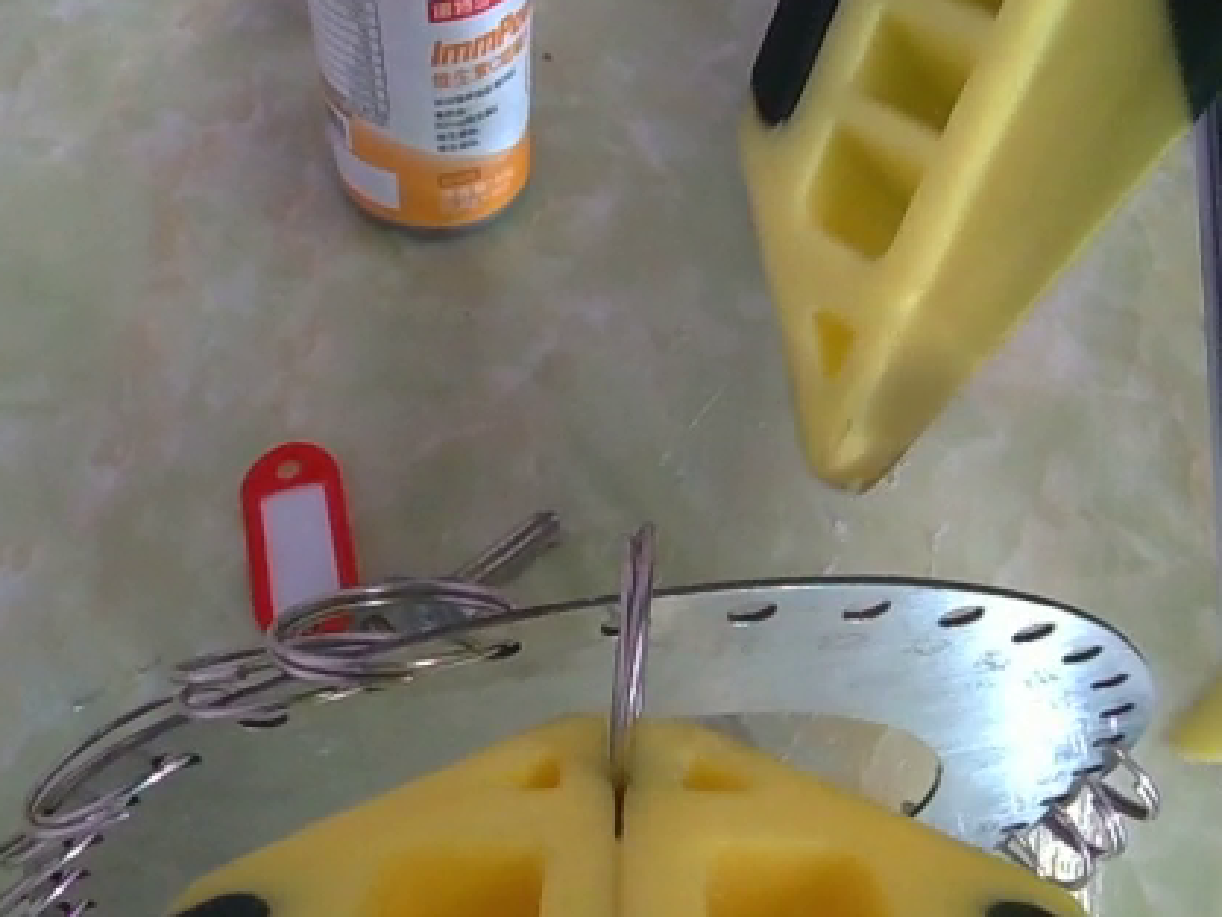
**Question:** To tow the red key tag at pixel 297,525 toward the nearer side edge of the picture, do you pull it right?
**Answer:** No.

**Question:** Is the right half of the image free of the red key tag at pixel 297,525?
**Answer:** Yes.

